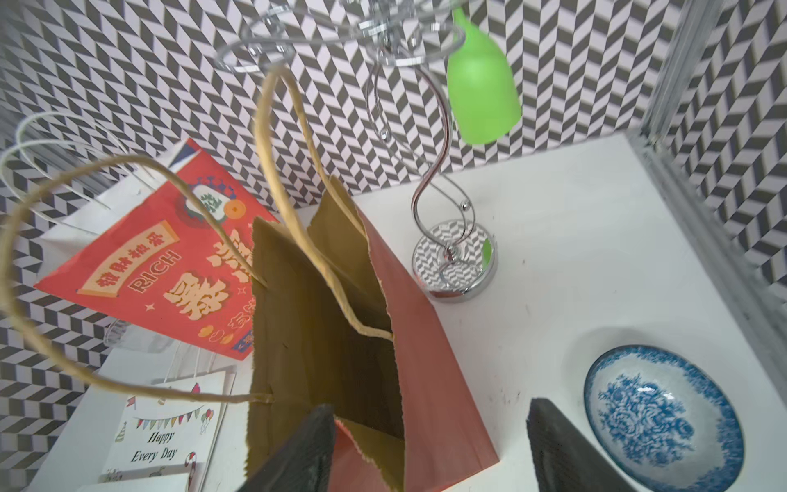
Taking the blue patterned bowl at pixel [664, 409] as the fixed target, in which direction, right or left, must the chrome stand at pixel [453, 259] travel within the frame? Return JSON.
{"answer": "right"}
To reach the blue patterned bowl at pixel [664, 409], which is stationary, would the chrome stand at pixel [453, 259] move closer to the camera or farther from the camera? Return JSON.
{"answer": "closer"}
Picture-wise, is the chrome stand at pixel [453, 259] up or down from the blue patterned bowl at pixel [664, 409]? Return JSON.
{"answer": "up"}
